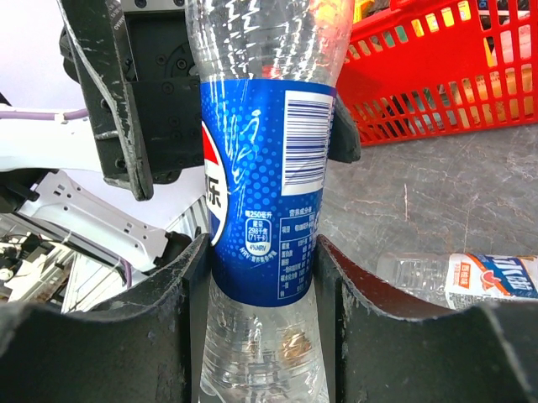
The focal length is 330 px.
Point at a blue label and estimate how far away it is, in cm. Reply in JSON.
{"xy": [266, 128], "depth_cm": 10.4}
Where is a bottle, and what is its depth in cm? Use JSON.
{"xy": [270, 56], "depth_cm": 9.9}
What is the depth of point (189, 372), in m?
0.096
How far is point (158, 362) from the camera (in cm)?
6.9
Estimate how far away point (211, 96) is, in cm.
11.0
